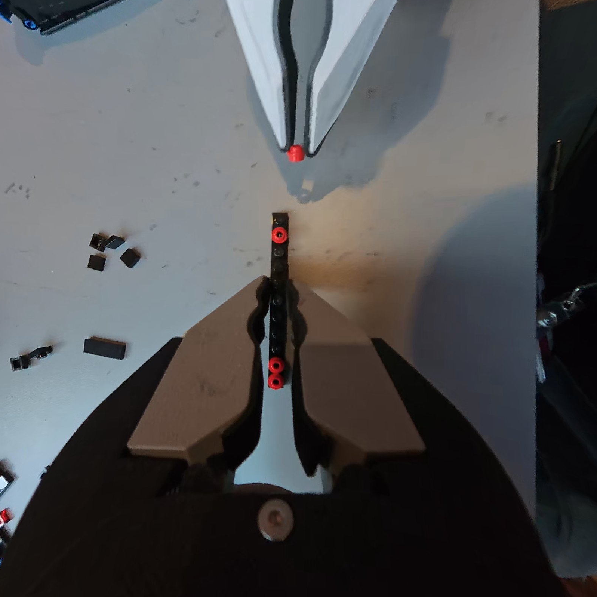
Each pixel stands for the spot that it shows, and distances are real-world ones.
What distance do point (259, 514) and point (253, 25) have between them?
5.25 inches

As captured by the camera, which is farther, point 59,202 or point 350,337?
point 59,202

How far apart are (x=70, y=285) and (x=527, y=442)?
0.25 meters

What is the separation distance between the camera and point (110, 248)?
164 millimetres

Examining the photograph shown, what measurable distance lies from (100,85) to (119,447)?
7.90 inches

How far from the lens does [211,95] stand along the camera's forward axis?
162 millimetres

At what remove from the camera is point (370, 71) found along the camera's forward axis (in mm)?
154

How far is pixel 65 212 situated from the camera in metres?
0.17

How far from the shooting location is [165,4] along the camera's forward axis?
0.543ft

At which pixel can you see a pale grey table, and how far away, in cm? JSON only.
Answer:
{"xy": [114, 145], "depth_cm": 16.7}

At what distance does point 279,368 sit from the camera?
0.474ft

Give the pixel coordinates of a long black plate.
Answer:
[279,300]

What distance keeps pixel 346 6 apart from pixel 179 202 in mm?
111

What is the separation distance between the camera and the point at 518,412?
14.3 cm

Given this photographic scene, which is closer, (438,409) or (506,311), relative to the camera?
(438,409)

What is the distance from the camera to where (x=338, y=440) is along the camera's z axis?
6.5cm

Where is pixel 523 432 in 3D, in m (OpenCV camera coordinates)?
(0.102, 0.062, 0.142)

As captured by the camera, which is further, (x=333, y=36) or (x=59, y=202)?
(x=59, y=202)

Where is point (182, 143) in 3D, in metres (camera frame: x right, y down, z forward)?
(-0.064, -0.083, 0.163)
